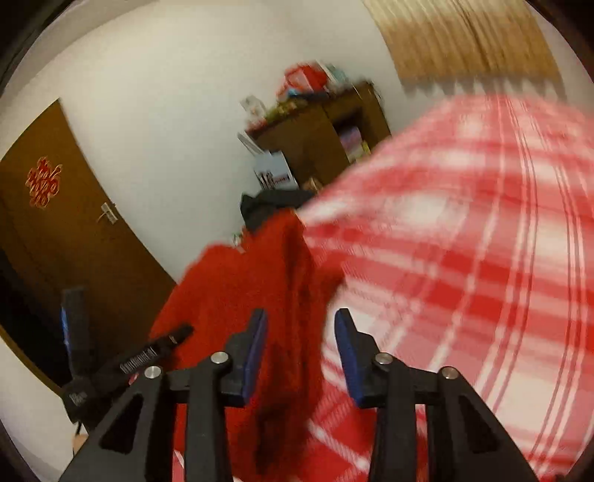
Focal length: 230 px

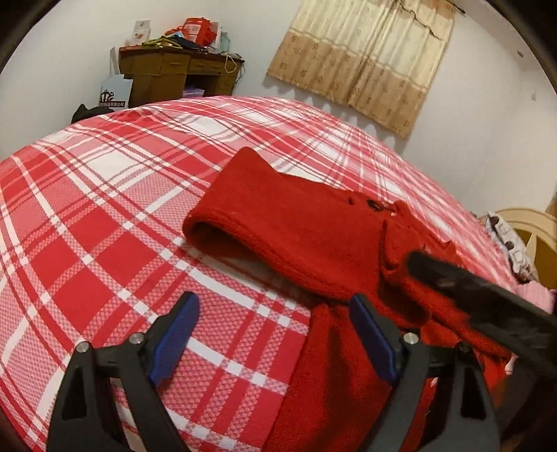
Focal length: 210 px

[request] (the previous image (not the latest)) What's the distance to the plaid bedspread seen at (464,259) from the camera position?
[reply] About 15 cm from the camera.
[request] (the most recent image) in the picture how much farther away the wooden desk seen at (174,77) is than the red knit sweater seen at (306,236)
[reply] The wooden desk seen at (174,77) sits 97 cm further back.
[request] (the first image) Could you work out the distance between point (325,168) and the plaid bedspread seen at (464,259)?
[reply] Somewhere around 147 cm.
